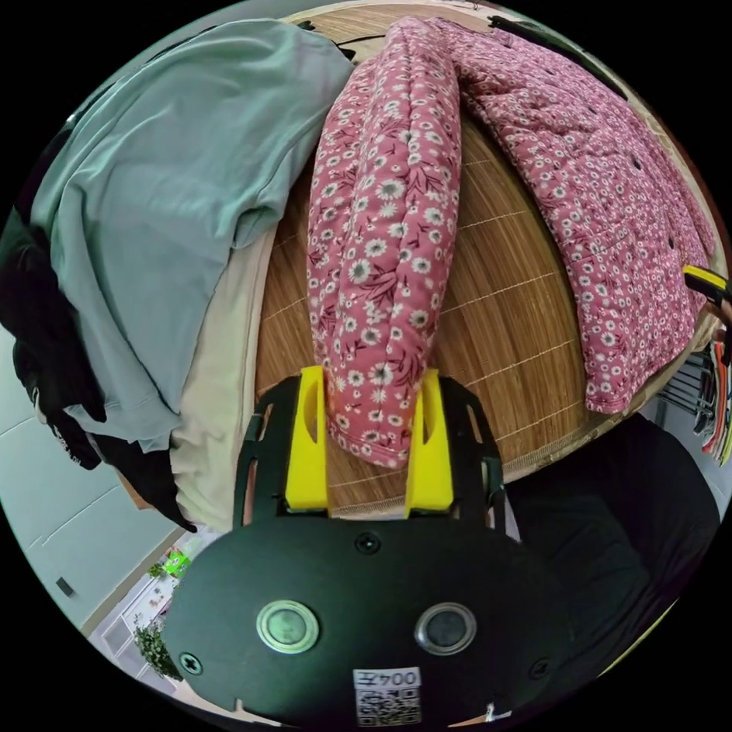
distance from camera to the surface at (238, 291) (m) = 0.214
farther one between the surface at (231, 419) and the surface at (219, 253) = surface at (231, 419)
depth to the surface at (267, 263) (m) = 0.212
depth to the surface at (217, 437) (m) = 0.248
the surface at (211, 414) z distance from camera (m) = 0.242
